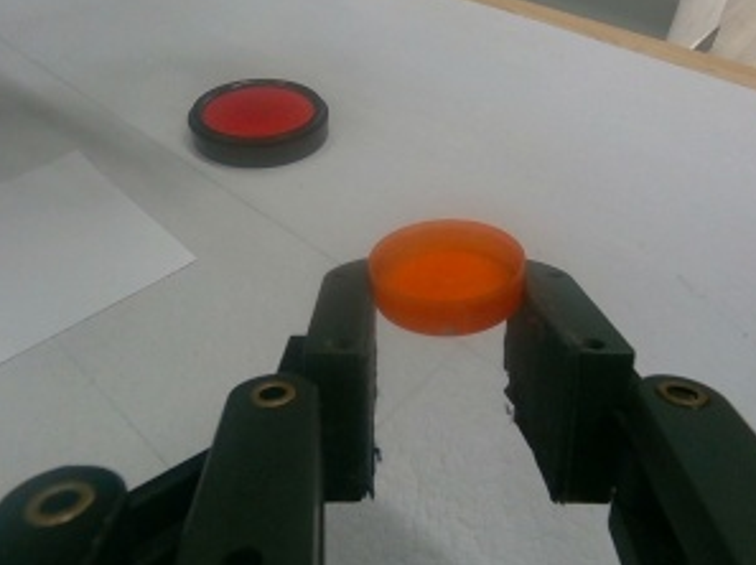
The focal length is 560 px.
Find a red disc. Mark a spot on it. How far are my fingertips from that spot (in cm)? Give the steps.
Where the fingertips would meet: at (437, 306), depth ~ 11.2 cm
Red disc: at (260, 113), depth ~ 27.6 cm
Ahead = object depth - fingertip depth = 27.6 - 11.2 = 16.4 cm
Right of the fingertips ~ -7.5 cm
Down from the fingertips ~ -8.7 cm
Straight-line distance = sqrt(ahead**2 + right**2 + down**2) = sqrt(16.4**2 + (-7.5)**2 + (-8.7)**2) = 20.0 cm
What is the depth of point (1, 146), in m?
0.265
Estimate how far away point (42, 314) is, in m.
0.191
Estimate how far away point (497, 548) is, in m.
0.141
